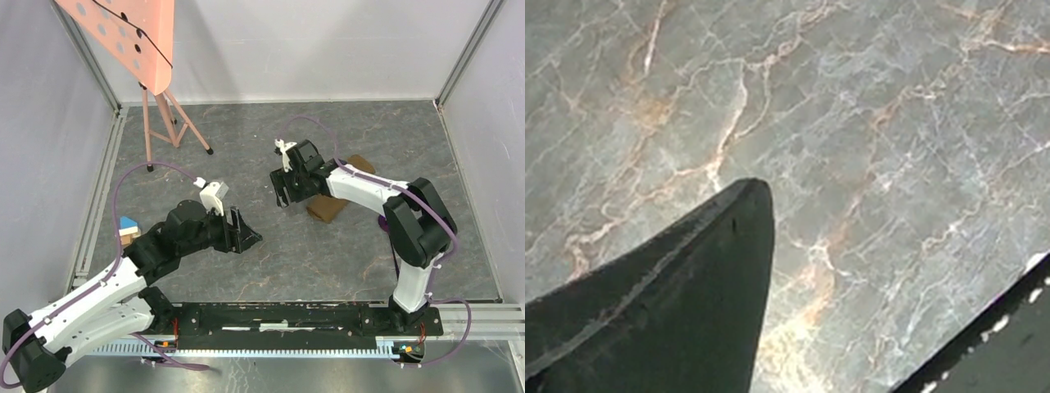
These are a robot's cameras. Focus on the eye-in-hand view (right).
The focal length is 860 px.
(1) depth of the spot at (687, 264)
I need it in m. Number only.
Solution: 0.109
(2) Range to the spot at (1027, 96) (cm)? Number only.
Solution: 35.6
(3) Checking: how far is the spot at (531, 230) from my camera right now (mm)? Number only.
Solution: 279
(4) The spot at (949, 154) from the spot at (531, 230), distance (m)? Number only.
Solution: 0.153
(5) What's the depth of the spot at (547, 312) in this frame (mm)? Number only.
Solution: 98
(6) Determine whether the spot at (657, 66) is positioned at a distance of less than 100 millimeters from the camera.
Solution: No.
